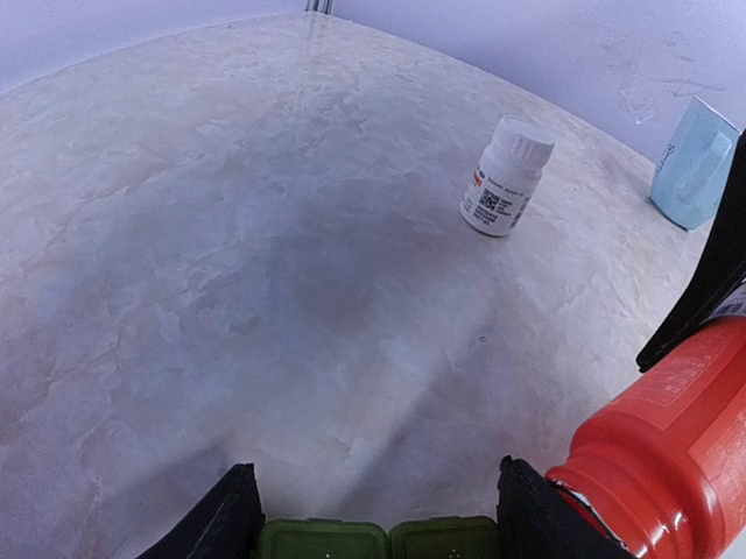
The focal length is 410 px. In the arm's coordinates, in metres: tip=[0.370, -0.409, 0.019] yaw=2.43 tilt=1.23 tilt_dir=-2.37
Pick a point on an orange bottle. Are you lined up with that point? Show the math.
Orange bottle: pixel (656, 462)
Going straight down, the gripper lands at: (362, 500)
Error right in the picture ≈ 0.044 m
Error up in the picture ≈ -0.012 m (measured in the arm's xy plane; from this camera angle, the point appears above the landing spot)
Picture right, in the arm's axes = (cos(yaw), sin(yaw)) = (cos(2.43), sin(2.43)) = (-0.757, 0.653)
Picture up, in the arm's axes = (-sin(yaw), cos(yaw)) = (-0.653, -0.757)
Move = error right * picture right + error up * picture up = 0.044 * (-0.757, 0.653) + (-0.012) * (-0.653, -0.757) = (-0.025, 0.038) m
Target = tip + move = (0.370, -0.409) + (-0.025, 0.038) = (0.345, -0.371) m
Distance to move = sqrt((-0.025)^2 + 0.038^2) = 0.045 m
Lined up (within 0.02 m)? 0.045 >= 0.02, so no
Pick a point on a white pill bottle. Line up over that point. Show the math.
White pill bottle: pixel (504, 183)
Going straight down, the gripper lands at: (362, 500)
Error right in the picture ≈ 0.062 m
Error up in the picture ≈ 0.138 m
Picture right, in the arm's axes = (cos(yaw), sin(yaw)) = (cos(2.43), sin(2.43)) = (-0.757, 0.653)
Picture up, in the arm's axes = (-sin(yaw), cos(yaw)) = (-0.653, -0.757)
Move = error right * picture right + error up * picture up = 0.062 * (-0.757, 0.653) + 0.138 * (-0.653, -0.757) = (-0.137, -0.064) m
Target = tip + move = (0.370, -0.409) + (-0.137, -0.064) = (0.233, -0.473) m
Distance to move = sqrt((-0.137)^2 + (-0.064)^2) = 0.151 m
Lined up already (within 0.02 m)? 0.151 >= 0.02, so no
